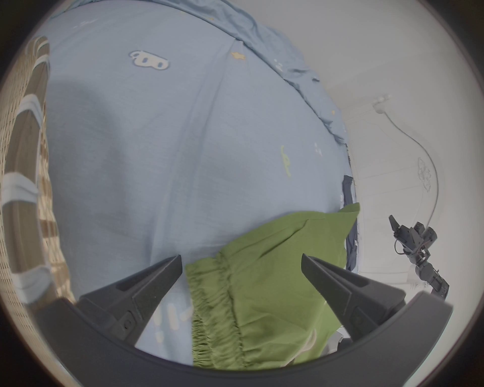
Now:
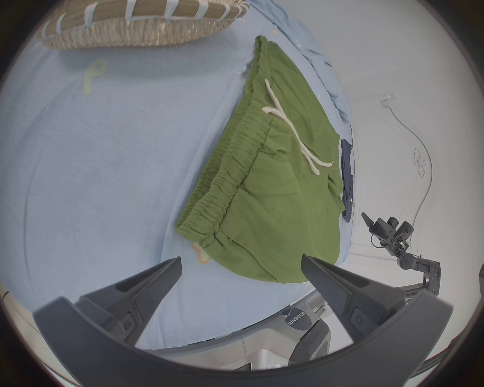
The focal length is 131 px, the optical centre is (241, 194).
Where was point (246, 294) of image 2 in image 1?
out of view
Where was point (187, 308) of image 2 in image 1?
out of view
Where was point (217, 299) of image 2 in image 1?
out of view
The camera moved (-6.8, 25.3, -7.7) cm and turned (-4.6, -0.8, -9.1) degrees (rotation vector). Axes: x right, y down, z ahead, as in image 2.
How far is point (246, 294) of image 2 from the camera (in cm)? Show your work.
Same point in image 1: out of view, so can't triangulate
Depth ≈ 15.4 cm
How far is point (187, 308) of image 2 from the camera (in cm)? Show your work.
Same point in image 1: out of view, so can't triangulate
Depth ≈ 10.3 cm
